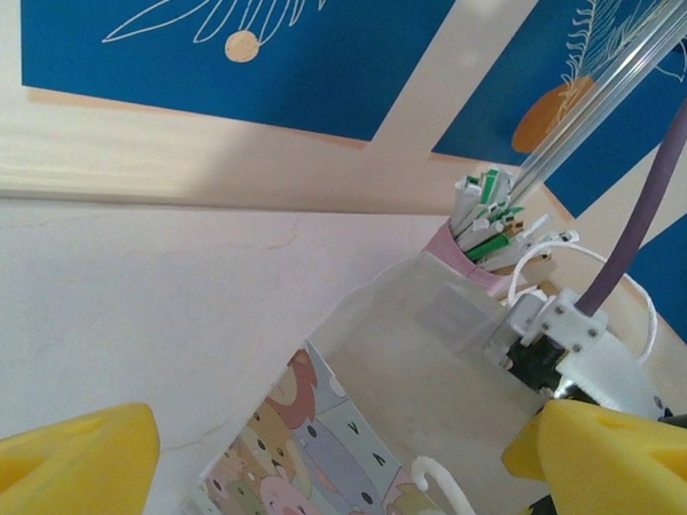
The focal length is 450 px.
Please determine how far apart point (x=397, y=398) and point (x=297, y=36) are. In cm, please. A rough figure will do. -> around 39 centimeters
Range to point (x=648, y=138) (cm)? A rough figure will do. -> around 73 centimeters
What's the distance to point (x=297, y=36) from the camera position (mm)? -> around 483 millimeters
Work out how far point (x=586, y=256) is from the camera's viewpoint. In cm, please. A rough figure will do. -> around 82 centimeters
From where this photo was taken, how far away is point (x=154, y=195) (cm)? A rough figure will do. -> around 57 centimeters
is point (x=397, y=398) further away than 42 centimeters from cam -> no
